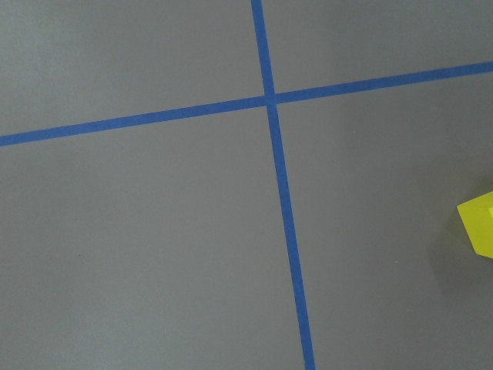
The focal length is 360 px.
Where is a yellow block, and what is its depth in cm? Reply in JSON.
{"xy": [476, 211], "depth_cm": 31.2}
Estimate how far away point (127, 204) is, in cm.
35.4
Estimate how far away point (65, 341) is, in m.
0.356
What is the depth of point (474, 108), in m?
0.343
